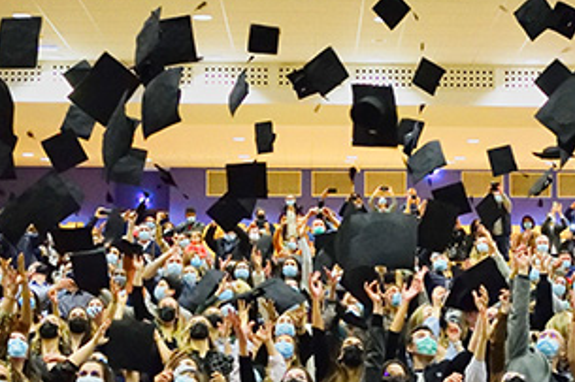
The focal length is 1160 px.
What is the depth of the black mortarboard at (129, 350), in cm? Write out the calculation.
Edges: (102, 348), (158, 348)
Physical size ~ 26.9 cm
Apparent size = 158 - 102 = 56 px
Distance from the camera = focal length * physical size / apparent size = 1160 * 26.9 / 56 = 557.2 cm
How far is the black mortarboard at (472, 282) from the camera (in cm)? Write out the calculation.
Edges: (447, 302), (507, 269)
Physical size ~ 36.3 cm
Apparent size = sqrt((507 - 447)**2 + (302 - 269)**2) = 68 px
Distance from the camera = focal length * physical size / apparent size = 1160 * 36.3 / 68 = 619.2 cm
